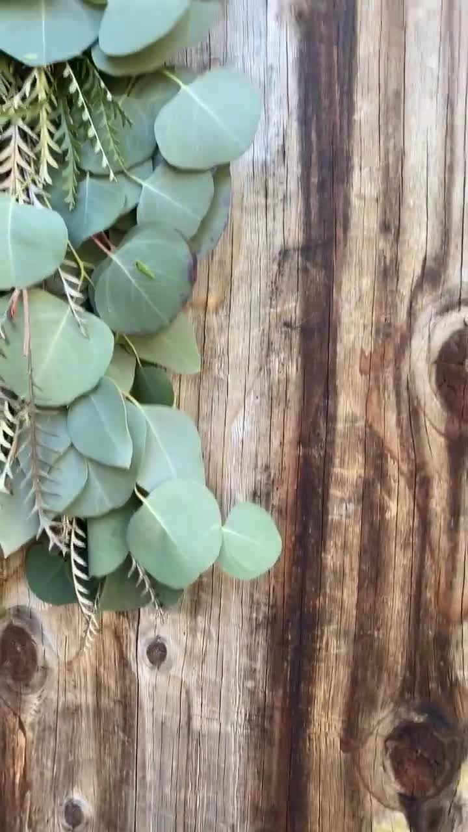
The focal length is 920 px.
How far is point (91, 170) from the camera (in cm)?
41.6
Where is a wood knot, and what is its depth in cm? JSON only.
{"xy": [416, 759], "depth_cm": 47.9}
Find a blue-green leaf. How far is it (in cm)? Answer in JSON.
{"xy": [177, 532], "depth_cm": 43.5}
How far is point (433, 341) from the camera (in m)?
0.457
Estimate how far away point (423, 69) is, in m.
0.445
